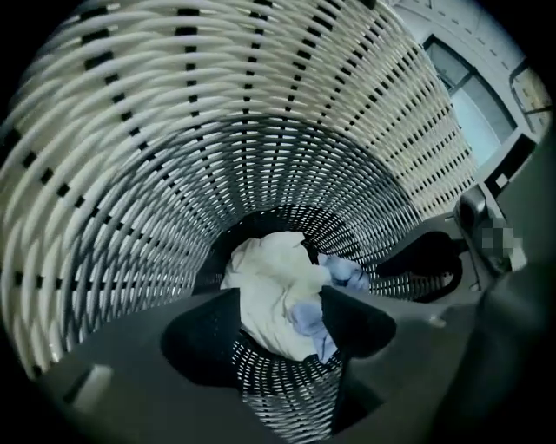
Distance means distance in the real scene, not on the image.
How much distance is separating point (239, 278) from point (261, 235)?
10.1cm

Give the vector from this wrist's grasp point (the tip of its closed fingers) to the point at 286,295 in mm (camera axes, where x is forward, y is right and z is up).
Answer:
(136, 6, -91)

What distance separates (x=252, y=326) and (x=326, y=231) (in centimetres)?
25.6

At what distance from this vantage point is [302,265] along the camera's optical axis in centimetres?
28.8

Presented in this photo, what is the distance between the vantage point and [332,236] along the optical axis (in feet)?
0.987

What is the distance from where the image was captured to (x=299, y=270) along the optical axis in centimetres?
27.9

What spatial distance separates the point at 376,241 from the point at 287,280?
195mm

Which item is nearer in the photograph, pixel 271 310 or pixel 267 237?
pixel 271 310

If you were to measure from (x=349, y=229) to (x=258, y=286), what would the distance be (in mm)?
222

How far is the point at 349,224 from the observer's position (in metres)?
0.258

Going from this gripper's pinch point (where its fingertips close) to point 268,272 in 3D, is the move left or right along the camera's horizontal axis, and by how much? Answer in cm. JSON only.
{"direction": "left", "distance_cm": 2.9}

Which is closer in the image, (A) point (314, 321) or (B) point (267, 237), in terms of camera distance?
(A) point (314, 321)

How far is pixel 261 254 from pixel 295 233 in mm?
100

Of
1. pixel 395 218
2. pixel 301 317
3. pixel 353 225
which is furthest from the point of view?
pixel 353 225

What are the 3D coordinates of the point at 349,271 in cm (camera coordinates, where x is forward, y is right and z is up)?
(24.3, 14.5, -9.9)

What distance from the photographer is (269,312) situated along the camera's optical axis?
0.723 feet

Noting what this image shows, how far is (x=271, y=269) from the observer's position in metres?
0.265

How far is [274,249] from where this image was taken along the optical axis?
0.933ft

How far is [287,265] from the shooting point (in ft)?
0.925

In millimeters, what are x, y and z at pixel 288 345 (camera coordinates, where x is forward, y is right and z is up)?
(188, 17, -223)

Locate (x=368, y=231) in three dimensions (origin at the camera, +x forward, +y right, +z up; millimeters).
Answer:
(230, 177, -15)

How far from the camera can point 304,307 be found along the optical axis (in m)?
0.229

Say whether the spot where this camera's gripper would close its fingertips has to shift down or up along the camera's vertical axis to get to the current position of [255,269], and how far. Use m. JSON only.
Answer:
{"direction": "down", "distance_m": 0.035}

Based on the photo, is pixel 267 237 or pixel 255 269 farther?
pixel 267 237

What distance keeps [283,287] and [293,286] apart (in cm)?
2.0

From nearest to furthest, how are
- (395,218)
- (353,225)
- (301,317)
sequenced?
1. (395,218)
2. (301,317)
3. (353,225)

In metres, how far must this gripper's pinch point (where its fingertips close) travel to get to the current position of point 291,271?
0.175
